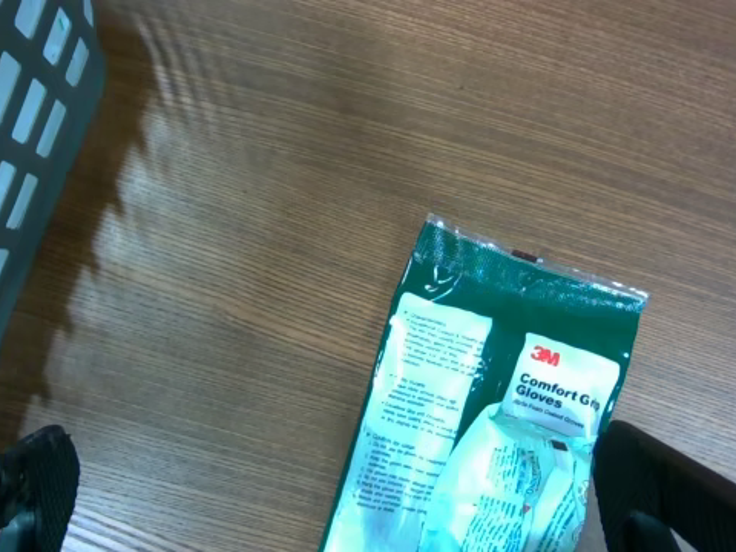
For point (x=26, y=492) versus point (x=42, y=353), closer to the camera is point (x=26, y=492).
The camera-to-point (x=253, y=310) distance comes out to 27.6 cm.
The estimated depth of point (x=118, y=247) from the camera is 27.0 cm.
